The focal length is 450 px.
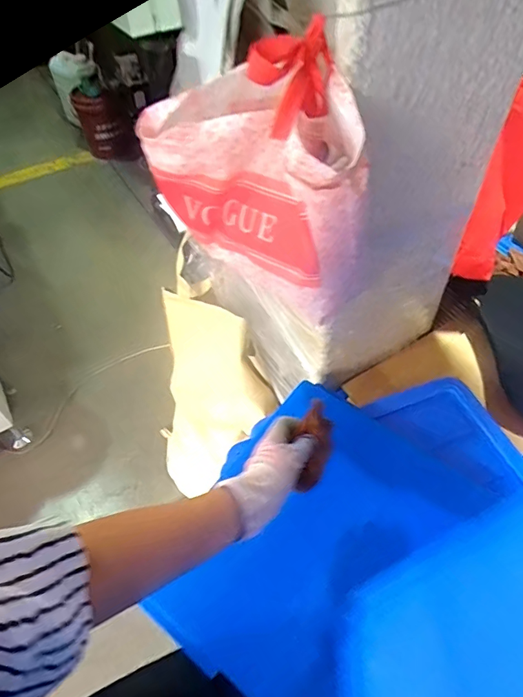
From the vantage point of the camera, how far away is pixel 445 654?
45.5 cm

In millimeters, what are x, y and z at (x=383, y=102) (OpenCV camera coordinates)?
(139, -281, 519)

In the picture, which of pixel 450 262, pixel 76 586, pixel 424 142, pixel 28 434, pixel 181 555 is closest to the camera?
pixel 76 586

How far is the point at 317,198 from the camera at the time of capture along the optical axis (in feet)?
1.584

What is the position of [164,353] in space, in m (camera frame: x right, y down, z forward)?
(-0.398, 0.023, 1.858)

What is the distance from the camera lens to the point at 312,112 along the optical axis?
517 mm

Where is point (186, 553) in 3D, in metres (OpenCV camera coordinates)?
(-0.074, 0.203, 0.448)

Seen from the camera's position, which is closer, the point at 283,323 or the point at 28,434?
the point at 283,323

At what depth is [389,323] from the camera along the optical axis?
885mm

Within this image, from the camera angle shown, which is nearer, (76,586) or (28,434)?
(76,586)

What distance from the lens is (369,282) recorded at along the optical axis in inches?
29.44

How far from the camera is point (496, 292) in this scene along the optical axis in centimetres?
93.0

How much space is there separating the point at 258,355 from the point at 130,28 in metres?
1.329

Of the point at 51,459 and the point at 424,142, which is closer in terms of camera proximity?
the point at 424,142

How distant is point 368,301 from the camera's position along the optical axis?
2.591 ft

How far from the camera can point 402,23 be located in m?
0.467

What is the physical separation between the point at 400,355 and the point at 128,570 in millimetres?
722

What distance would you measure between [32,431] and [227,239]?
1.316m

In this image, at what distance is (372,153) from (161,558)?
51.5 centimetres

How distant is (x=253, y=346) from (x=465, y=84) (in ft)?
2.210

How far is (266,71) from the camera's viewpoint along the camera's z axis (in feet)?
1.502

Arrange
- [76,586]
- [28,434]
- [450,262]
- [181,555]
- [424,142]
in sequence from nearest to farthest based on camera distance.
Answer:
1. [76,586]
2. [181,555]
3. [424,142]
4. [450,262]
5. [28,434]

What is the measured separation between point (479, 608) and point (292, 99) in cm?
56.5
